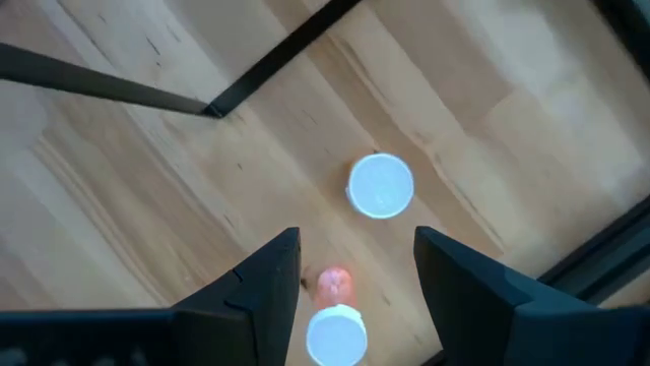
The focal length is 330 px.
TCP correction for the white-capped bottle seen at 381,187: right 1.0 cm, up 0.7 cm
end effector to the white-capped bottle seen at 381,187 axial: 2.8 cm
